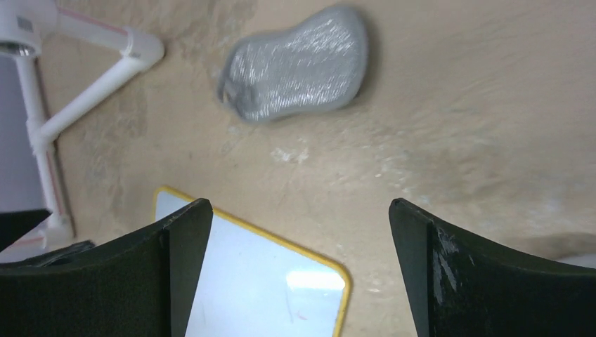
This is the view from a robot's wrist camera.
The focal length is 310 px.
Jaw opening for the white pipe seen at (81,27), in millimeters? Digits only. 25
what is distance of the whiteboard seen at (274,289) to the camera
Answer in millimeters. Digits only. 332
How far off is the white pipe seen at (81,27) from whoever took this picture, in millimeters? Digits only. 305
